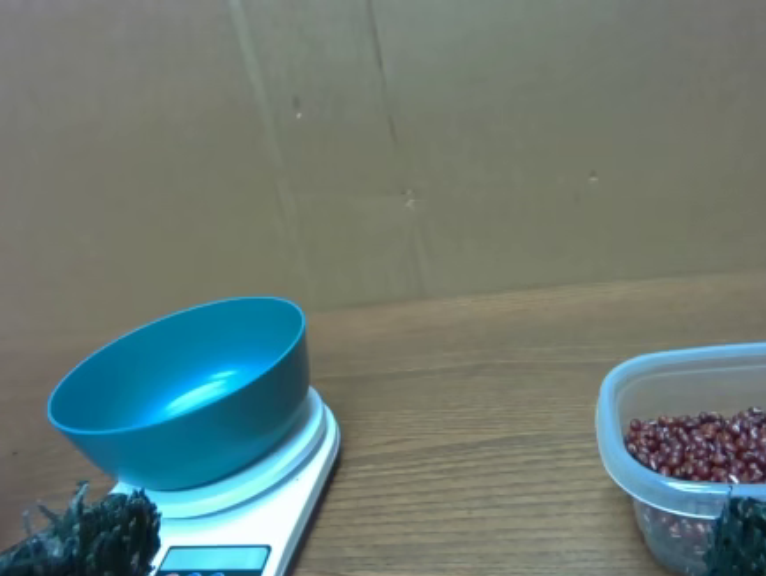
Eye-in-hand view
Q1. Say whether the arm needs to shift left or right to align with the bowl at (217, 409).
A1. Left

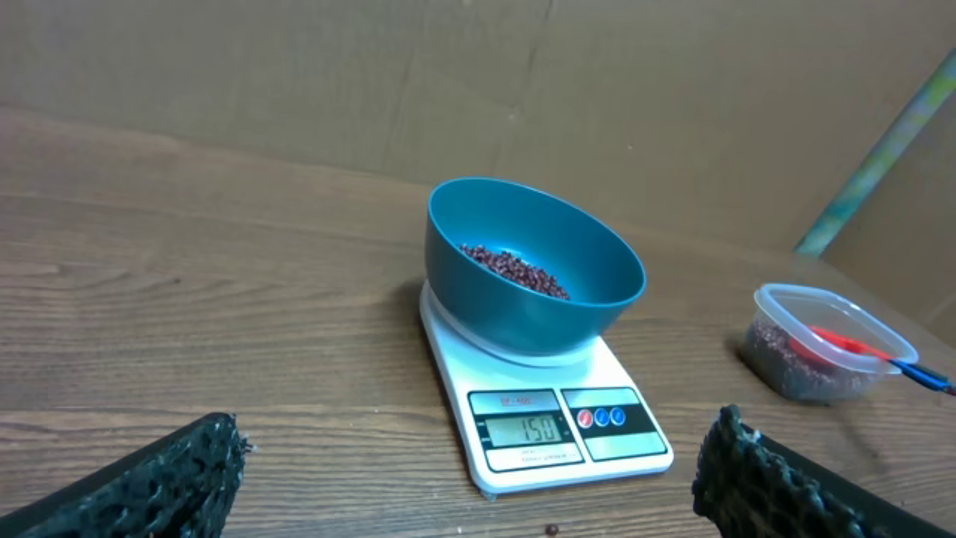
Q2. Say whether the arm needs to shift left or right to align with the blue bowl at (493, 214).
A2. Right

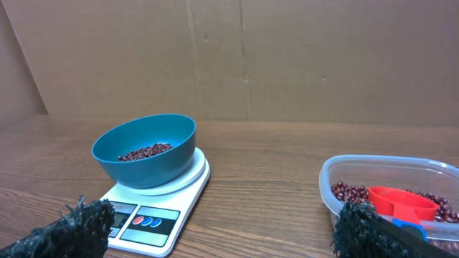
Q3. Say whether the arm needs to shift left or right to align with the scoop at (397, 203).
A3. Right

